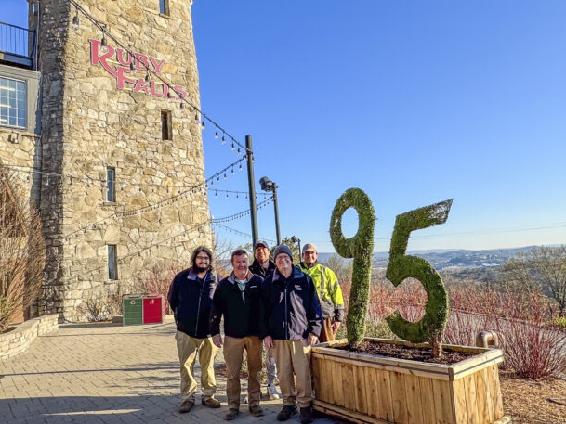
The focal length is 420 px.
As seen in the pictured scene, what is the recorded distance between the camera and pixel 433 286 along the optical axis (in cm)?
388

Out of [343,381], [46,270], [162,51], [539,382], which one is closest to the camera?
[343,381]

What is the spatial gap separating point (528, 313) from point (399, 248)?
11.0 ft

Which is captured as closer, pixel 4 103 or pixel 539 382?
pixel 539 382

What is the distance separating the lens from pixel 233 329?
176 inches

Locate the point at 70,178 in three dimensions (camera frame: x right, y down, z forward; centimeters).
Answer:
(-750, -117, 1543)

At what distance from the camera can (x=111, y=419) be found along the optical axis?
182 inches

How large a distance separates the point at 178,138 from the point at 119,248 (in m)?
5.19

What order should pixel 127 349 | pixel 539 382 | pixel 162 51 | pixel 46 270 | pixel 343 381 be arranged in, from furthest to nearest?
pixel 162 51 → pixel 46 270 → pixel 127 349 → pixel 539 382 → pixel 343 381

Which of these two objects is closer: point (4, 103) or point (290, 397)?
point (290, 397)

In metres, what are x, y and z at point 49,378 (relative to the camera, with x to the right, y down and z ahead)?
(-3.64, 2.62, 6.79)

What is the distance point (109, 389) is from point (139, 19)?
52.4 ft

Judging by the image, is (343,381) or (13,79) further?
(13,79)

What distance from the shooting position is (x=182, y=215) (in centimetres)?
1798

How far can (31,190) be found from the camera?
602 inches

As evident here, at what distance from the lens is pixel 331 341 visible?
470 centimetres

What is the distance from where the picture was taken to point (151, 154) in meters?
17.3

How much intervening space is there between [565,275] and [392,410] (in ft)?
147

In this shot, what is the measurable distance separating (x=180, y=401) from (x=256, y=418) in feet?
4.17

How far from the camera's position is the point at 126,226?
1650 centimetres

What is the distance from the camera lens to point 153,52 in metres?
17.9

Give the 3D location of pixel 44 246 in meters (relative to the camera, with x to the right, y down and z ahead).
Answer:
(-7.34, 1.08, 13.46)

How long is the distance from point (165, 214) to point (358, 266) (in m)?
14.1
